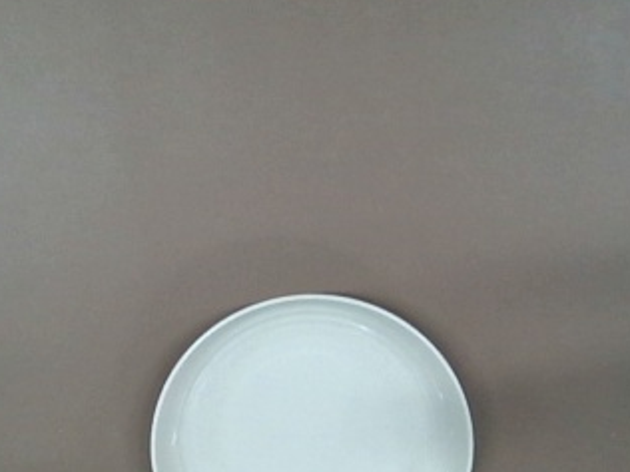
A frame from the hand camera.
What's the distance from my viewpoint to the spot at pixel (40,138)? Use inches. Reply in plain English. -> In this image, the depth of the spot at pixel (40,138) is roughly 18.5 inches.
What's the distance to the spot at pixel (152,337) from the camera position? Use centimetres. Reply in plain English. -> The distance between the lens and the spot at pixel (152,337) is 48.0 centimetres.
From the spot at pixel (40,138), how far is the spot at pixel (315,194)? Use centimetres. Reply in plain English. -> From the spot at pixel (40,138) to the spot at pixel (315,194) it is 16.9 centimetres.
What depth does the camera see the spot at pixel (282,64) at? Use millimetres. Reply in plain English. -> In this image, the depth of the spot at pixel (282,64) is roughly 468 millimetres.
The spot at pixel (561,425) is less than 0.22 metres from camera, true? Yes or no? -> No
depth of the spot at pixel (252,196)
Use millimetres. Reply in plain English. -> The z-distance from the camera to the spot at pixel (252,196) is 474 millimetres.
